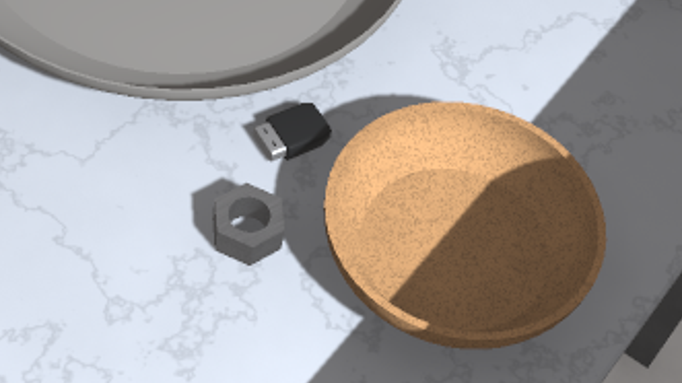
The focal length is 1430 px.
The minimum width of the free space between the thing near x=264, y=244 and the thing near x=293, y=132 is 2.7 cm.
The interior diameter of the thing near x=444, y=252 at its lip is 12.6 cm.
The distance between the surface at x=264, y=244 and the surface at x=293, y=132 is 7.0 cm.
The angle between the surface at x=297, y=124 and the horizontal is 0 degrees.
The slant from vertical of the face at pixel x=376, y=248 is 90 degrees.
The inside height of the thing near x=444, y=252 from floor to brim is 2.8 cm.
